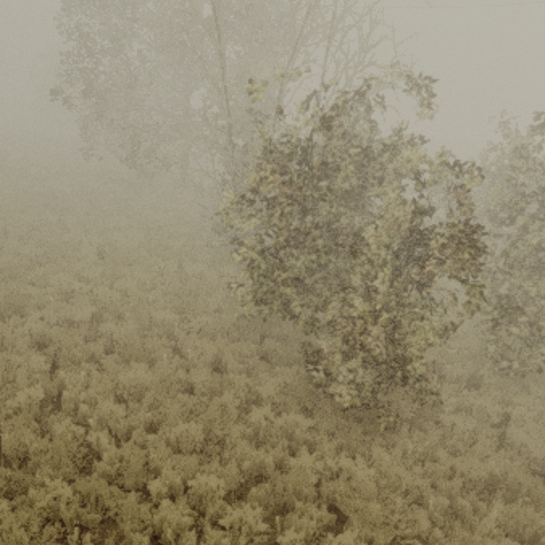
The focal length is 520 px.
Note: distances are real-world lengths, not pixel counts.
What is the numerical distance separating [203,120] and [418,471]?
9.69m

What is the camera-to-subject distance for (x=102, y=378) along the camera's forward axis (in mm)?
8661

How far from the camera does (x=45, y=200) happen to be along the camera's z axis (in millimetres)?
19708

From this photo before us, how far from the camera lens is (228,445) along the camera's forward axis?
301 inches

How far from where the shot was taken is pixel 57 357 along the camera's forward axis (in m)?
9.12

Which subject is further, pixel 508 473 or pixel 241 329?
pixel 241 329

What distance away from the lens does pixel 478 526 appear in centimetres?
697

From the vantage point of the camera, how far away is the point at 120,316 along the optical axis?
11323 mm

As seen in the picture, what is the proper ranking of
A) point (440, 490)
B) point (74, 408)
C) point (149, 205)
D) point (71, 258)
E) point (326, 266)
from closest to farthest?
1. point (440, 490)
2. point (74, 408)
3. point (326, 266)
4. point (71, 258)
5. point (149, 205)

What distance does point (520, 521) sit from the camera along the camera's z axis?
7043 mm

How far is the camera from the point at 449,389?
10213 millimetres

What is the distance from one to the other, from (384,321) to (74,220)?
43.9 ft

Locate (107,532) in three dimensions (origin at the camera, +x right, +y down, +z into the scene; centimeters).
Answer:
(-206, 327, 590)

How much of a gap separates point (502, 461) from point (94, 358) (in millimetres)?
7135

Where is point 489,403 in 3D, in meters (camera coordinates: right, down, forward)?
(3.59, 2.30, 9.38)

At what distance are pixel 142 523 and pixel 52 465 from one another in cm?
146

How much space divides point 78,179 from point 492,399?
67.1 ft

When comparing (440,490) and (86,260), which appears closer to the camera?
(440,490)

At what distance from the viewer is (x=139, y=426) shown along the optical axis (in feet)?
25.6

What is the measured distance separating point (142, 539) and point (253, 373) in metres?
4.45

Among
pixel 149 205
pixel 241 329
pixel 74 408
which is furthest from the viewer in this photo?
pixel 149 205

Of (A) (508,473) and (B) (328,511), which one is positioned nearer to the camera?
(B) (328,511)

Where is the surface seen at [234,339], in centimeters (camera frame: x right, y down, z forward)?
(-86, 147, 1101)
